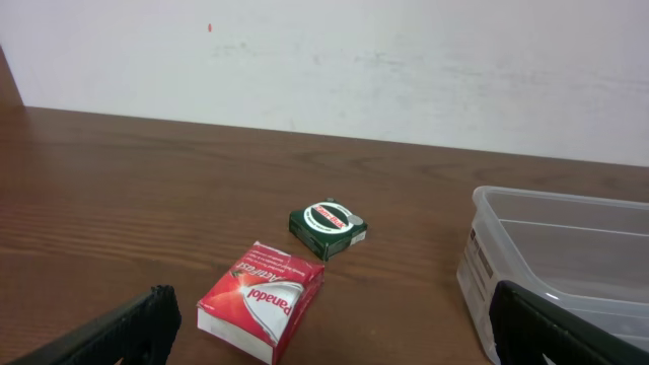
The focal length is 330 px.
distance from camera to the surface at 320,49?
Answer:
Its depth is about 54.3 centimeters.
Length of the straight line joining the surface at 619,134 and the surface at 320,49?
Answer:
Best guess: 57.1 centimeters.
Hey, which is nearer the camera, the surface at 3,190 or the surface at 308,301?
Answer:
The surface at 308,301 is in front.
Does the surface at 137,188 appear deeper in the image than the surface at 291,97? Return a boolean.
Answer:
false
How far does the surface at 178,188 lie from the point of view of this shot?
Answer:
Maybe 43.3 centimeters.
What's the distance from my viewpoint to the surface at 619,134?
Answer:
That's 60.5 centimeters.
how far away is the surface at 3,190 from the surface at 291,97
Answer:
About 41.2 centimeters, straight-line.
What distance is there between the surface at 308,301 and the surface at 137,188?
Answer:
Around 28.5 centimeters.
